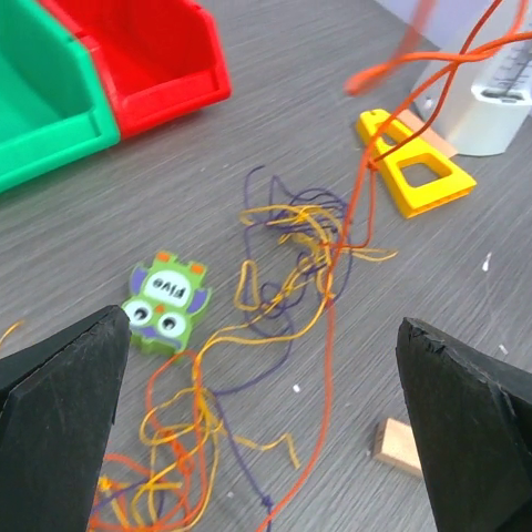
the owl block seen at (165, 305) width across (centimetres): 4.8
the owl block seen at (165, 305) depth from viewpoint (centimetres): 31.6
